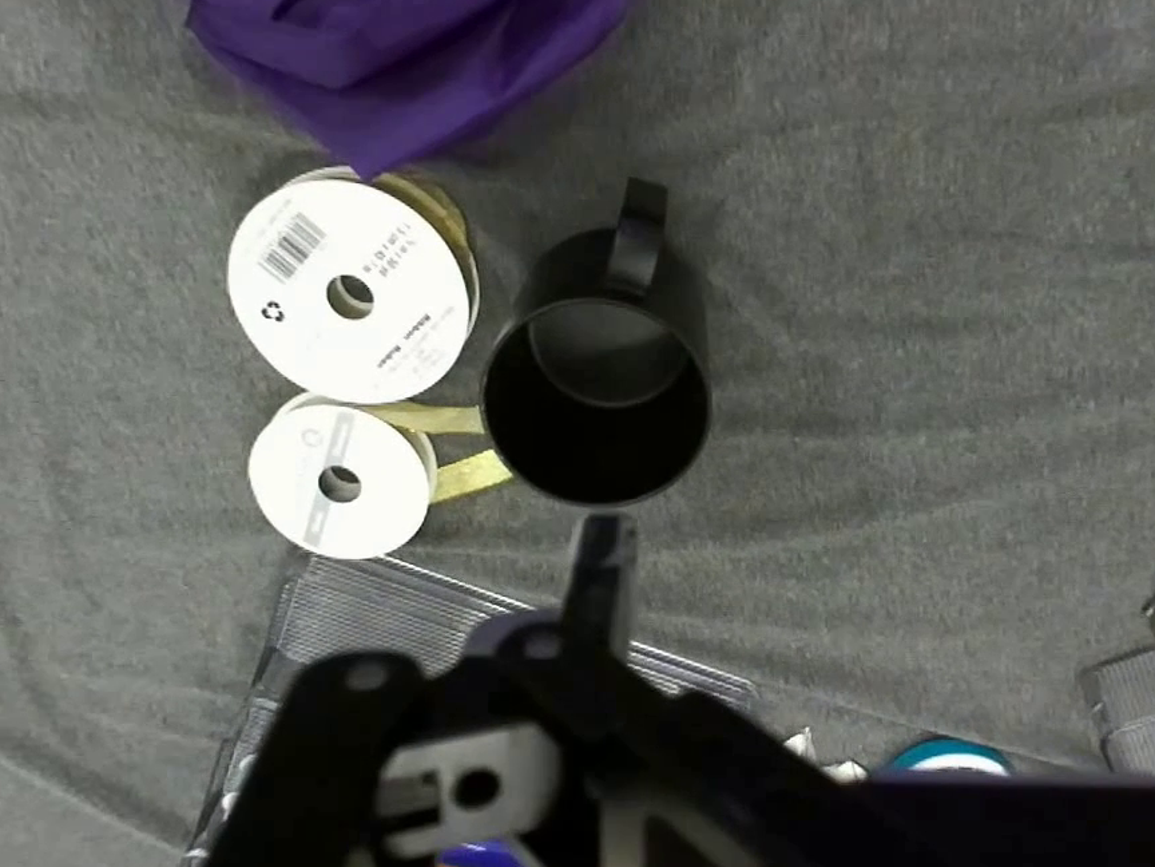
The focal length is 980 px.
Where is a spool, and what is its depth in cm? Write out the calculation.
Position in the image: (352, 280)
Opposite edges: (227, 269), (477, 303)
Apparent span = sqrt((477 - 227)^2 + (303 - 269)^2) = 252 px
Physical span ≈ 10.4 cm
Depth = focal length * physical span / apparent span = 980 * 10.4 / 252 = 40.4 cm
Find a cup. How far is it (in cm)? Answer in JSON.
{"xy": [595, 390], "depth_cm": 41.8}
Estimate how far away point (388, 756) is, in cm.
9.5
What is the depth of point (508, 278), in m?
0.432
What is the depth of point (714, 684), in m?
0.545
